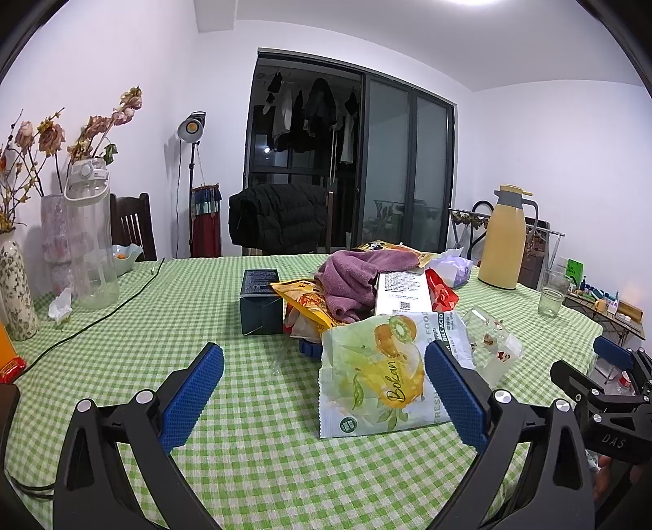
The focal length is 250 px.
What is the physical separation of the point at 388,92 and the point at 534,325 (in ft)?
8.508

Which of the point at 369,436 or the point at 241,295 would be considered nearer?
the point at 369,436

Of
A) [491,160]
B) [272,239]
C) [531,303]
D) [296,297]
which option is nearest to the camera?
[296,297]

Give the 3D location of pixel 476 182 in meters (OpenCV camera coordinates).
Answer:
(1.955, -1.176, 2.609)

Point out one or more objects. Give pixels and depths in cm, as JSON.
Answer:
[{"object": "green-checked tabletop", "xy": [228, 449], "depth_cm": 16.4}]

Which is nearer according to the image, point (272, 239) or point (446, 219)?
point (272, 239)

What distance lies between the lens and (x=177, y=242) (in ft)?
5.407

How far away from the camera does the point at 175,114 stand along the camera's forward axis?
1339 mm

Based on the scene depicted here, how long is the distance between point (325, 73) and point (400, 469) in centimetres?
290.4

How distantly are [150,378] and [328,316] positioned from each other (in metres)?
0.229

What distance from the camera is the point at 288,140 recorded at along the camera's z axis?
10.647 ft

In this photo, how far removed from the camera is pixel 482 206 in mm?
2579

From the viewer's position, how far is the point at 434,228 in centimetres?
274.2

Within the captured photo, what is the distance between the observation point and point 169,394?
0.223 feet

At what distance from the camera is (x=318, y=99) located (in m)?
2.405

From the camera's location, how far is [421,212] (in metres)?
2.609

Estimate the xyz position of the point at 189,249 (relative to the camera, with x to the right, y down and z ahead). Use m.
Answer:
(-1.013, -0.187, 1.713)

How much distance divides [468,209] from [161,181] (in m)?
3.244
